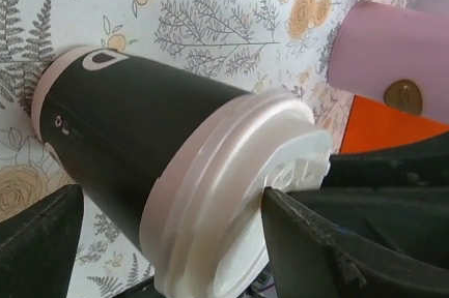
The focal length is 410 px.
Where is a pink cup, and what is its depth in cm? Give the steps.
Position in the image: (436, 68)
Edge pixels: (411, 111), (430, 15)
Span in the image = sqrt((430 - 411)**2 + (111 - 15)**2) = 98 px
Physical span ~ 9.9 cm
Depth = focal length * physical span / span in the image = 410 * 9.9 / 98 = 41.4 cm
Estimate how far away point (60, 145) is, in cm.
17.7
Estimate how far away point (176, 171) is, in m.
0.129
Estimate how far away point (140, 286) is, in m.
0.350
